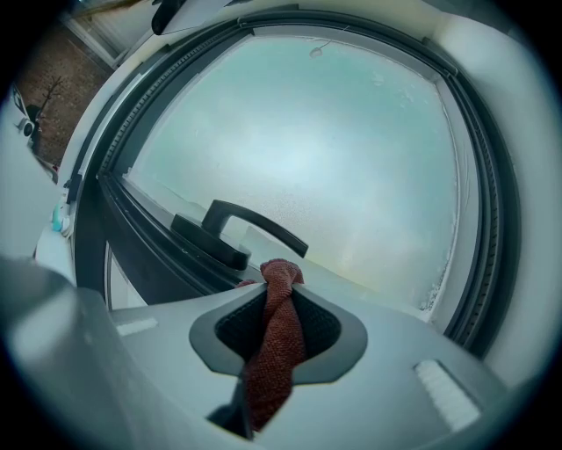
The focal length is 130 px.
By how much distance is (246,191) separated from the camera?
0.18 meters

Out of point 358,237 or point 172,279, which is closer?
point 172,279

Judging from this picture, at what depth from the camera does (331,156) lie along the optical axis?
0.573 ft

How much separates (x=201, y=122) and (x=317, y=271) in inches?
13.78

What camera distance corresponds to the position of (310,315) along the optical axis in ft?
0.25

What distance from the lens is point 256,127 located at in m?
0.20

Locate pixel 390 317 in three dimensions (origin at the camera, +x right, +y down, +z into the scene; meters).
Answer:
(0.164, 0.146, 0.139)

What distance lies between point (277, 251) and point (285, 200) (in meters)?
0.07

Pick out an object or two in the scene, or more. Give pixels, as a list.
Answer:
- window handle (255, 219)
- red cloth (269, 364)

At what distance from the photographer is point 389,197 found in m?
0.16

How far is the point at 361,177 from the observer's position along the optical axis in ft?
0.55

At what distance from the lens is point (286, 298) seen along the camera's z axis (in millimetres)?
90

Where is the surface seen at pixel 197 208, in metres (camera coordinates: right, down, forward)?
(-0.133, -0.019, 0.190)

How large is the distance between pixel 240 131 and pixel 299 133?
4.02 inches

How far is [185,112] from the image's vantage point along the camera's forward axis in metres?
0.23

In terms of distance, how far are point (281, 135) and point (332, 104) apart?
4.74 inches

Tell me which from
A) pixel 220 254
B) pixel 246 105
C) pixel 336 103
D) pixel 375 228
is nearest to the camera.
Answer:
pixel 220 254

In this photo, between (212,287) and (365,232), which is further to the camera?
(365,232)
